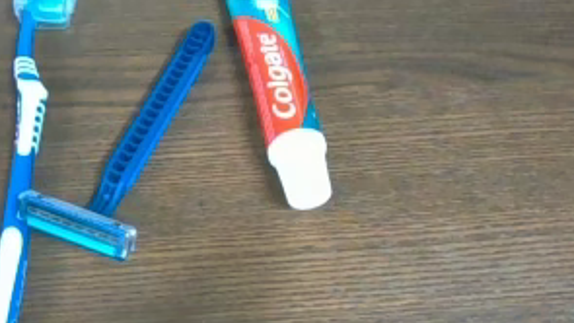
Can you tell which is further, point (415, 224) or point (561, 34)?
point (561, 34)

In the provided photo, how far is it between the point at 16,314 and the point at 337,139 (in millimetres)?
135

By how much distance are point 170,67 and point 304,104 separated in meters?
0.064

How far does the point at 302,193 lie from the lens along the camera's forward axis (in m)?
0.225

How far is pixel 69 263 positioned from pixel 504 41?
208 mm

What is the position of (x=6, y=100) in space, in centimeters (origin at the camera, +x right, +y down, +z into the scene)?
(-11.9, -2.6, 26.1)

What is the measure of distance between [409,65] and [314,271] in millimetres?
108

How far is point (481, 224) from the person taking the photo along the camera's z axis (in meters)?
0.235

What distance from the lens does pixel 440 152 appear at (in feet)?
0.829

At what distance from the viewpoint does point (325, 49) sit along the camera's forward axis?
0.925 ft

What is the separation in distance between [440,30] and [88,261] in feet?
0.602

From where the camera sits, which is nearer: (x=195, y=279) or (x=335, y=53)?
(x=195, y=279)

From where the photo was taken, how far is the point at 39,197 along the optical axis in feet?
0.725

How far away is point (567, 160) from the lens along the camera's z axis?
252 mm

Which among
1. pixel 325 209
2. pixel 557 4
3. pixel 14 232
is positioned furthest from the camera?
pixel 557 4

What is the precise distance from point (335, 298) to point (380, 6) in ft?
0.483

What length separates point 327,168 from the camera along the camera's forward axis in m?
0.247

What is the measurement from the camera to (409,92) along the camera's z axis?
0.883ft

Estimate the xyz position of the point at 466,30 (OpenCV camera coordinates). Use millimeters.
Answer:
(82, -60, 291)

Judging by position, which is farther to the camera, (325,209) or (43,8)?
(43,8)

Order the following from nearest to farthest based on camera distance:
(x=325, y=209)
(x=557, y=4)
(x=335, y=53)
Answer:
(x=325, y=209), (x=335, y=53), (x=557, y=4)

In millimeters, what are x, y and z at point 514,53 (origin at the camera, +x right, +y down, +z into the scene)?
(101, -48, 284)

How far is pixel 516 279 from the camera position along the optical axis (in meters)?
0.223
